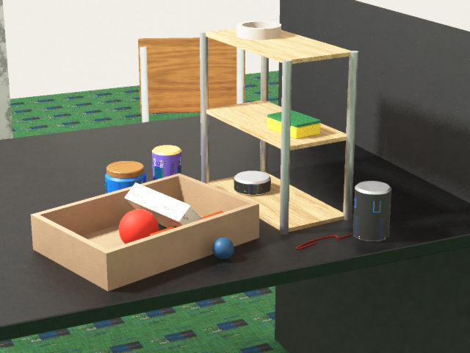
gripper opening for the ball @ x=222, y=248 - 0.04 metres.
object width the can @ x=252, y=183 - 0.08 metres.
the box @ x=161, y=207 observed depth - 1.97 metres.
